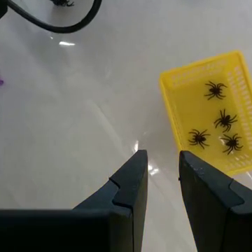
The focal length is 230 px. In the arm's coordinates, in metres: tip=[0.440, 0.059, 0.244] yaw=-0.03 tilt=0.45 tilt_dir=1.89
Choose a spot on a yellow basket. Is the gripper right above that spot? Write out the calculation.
Yellow basket: pixel (243, 77)
Spot straight below the gripper: (179, 146)
Error right in the image ≈ 0.085 m
Error up in the image ≈ 0.094 m
Image right, in the arm's axes = (cos(yaw), sin(yaw)) = (cos(-0.03), sin(-0.03)) = (1.000, -0.030)
Image up, in the arm's axes = (-sin(yaw), cos(yaw)) = (0.030, 1.000)
Move = error right × image right + error up × image up = 0.085 × (1.000, -0.030) + 0.094 × (0.030, 1.000) = (0.088, 0.091) m
Target = tip + move = (0.440, 0.059) + (0.088, 0.091) = (0.528, 0.150) m
Distance to move = √(0.088² + 0.091²) = 0.127 m
Lined up (within 0.02 m)? 0.127 ≥ 0.02, so no
